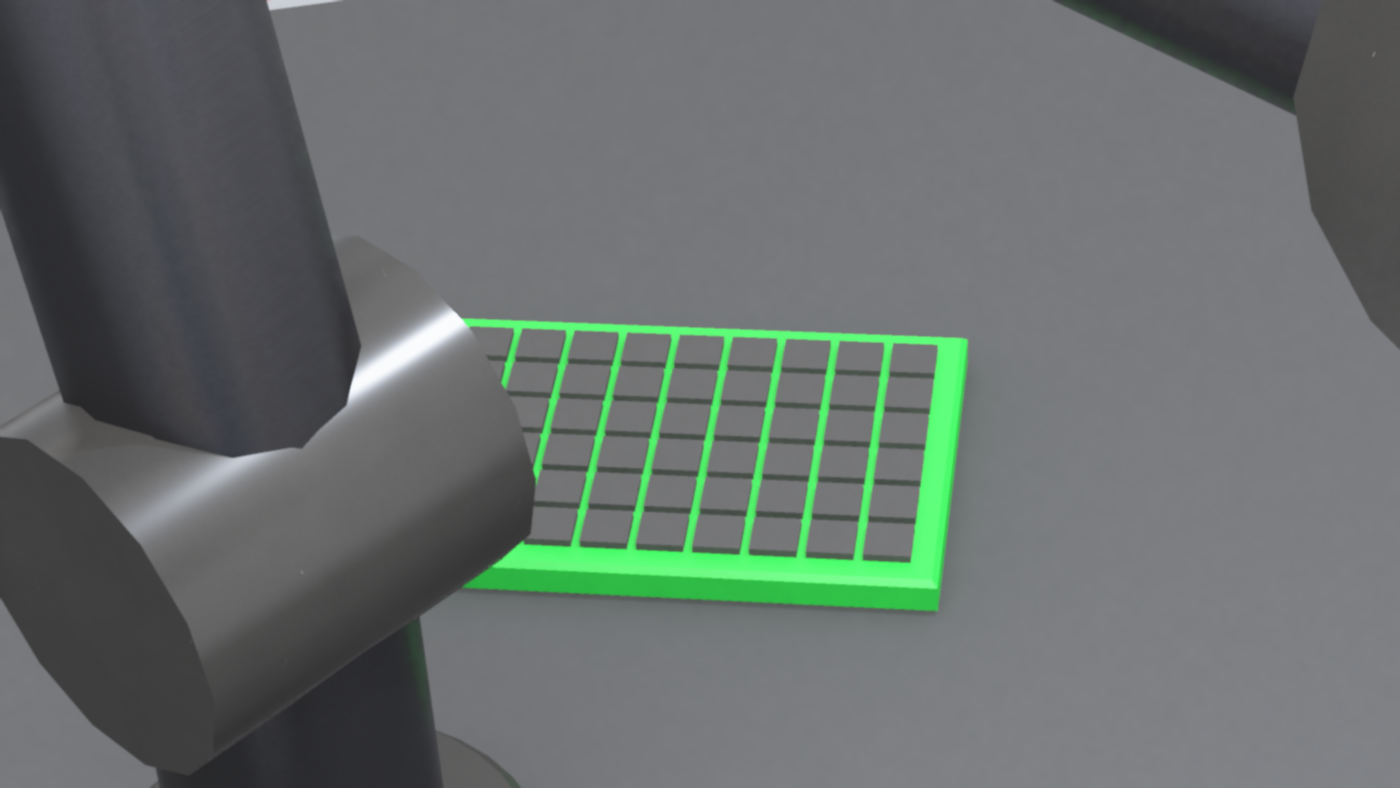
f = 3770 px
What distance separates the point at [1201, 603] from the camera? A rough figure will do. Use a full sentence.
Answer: The depth of the point at [1201, 603] is 1.2 m.
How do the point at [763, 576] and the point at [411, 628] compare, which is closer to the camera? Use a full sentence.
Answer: Of the point at [763, 576] and the point at [411, 628], nearest the camera position is the point at [411, 628].
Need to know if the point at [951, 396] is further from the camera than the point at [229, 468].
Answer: Yep
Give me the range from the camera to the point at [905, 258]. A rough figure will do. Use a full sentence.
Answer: The depth of the point at [905, 258] is 1.4 m.
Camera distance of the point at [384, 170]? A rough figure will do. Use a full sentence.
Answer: The camera is separated from the point at [384, 170] by 1.5 m.
